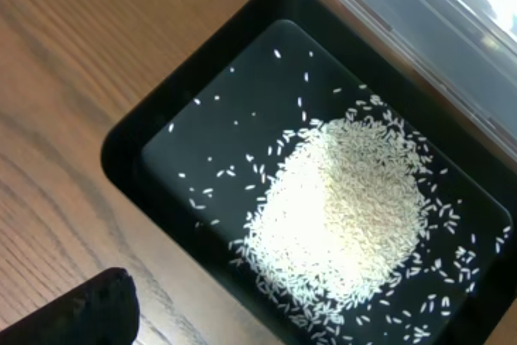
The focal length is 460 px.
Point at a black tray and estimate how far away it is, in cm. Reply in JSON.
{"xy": [229, 127], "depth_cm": 34.1}
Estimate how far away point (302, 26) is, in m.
0.36
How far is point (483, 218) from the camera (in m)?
0.35
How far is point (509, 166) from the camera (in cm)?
36.0
